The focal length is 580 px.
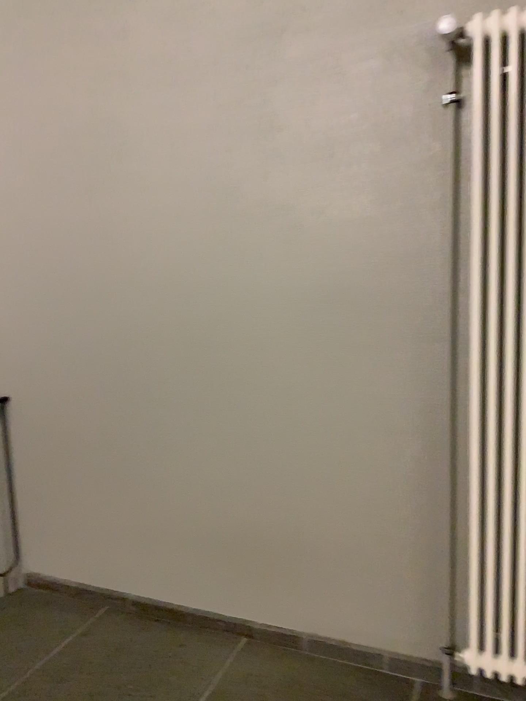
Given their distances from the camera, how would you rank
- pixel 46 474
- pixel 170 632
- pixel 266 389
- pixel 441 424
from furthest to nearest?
1. pixel 46 474
2. pixel 170 632
3. pixel 266 389
4. pixel 441 424

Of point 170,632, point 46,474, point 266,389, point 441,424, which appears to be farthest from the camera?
point 46,474

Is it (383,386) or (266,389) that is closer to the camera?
(383,386)

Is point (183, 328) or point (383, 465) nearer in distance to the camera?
point (383, 465)

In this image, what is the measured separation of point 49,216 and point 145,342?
2.29 ft

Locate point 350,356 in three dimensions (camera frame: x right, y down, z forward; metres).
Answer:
(0.31, 0.05, 2.02)

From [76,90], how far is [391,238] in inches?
55.7

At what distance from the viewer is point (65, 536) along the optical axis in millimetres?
2684

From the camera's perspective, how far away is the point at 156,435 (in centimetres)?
240

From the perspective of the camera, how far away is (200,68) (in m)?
2.10

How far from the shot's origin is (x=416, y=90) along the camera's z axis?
1809 millimetres

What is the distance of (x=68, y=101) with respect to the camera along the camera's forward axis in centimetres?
236

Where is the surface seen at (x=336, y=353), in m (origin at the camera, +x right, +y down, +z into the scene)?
(0.26, 0.04, 2.04)

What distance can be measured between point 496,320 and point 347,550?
0.98 metres

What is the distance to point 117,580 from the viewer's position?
2584mm

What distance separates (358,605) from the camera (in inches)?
83.7

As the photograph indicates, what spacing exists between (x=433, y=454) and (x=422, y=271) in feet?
2.00

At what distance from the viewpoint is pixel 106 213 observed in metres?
2.35

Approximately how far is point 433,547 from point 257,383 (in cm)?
83

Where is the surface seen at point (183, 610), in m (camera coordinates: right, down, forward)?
(-0.33, 1.12, 2.44)

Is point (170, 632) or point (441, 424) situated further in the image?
point (170, 632)

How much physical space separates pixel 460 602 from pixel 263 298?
4.04 feet

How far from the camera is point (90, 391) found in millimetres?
2516
